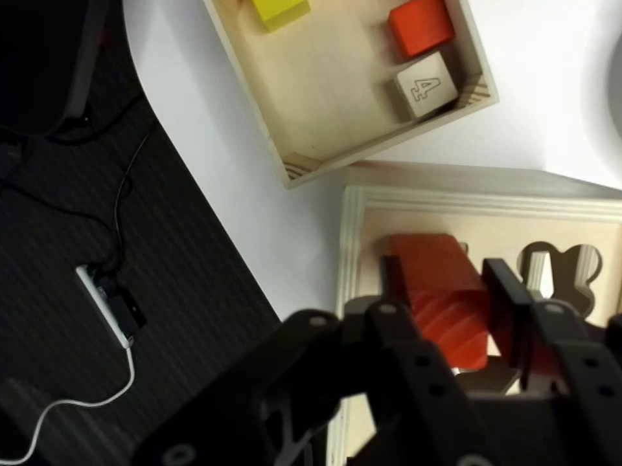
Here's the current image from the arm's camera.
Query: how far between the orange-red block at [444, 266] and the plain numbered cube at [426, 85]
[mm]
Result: 159
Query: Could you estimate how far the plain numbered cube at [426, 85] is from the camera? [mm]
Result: 288
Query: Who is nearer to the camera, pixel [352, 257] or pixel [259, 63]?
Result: pixel [352, 257]
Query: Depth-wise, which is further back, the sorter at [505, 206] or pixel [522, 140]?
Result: pixel [522, 140]
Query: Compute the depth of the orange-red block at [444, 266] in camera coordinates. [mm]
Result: 169
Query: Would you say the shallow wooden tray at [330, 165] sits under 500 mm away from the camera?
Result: yes
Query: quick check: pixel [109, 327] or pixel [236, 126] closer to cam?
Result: pixel [236, 126]
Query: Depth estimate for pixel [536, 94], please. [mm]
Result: 311
